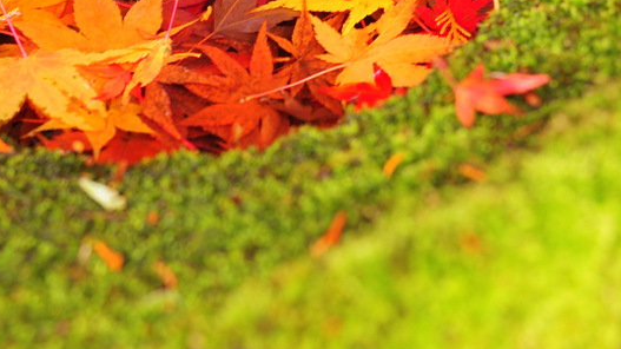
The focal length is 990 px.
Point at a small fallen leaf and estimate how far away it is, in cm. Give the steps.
Location: (488, 92)
Opposite edges: (456, 97), (548, 81)
Apparent span = √((548 − 456)² + (97 − 81)²) = 93 px
Real span ≈ 3.3 cm
Distance from the camera = focal length × real span ÷ apparent span = 990 × 3.3 ÷ 93 = 35.1 cm
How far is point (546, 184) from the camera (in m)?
0.29
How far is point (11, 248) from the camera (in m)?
0.33
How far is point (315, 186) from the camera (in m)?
0.34
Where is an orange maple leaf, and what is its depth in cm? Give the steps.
Location: (381, 47)
Opposite edges: (325, 48), (451, 46)
Apparent span = √((451 − 325)² + (48 − 46)²) = 126 px
Real span ≈ 5.3 cm
Distance from the camera = focal length × real span ÷ apparent span = 990 × 5.3 ÷ 126 = 41.6 cm
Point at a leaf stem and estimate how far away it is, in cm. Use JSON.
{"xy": [4, 10], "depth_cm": 44.3}
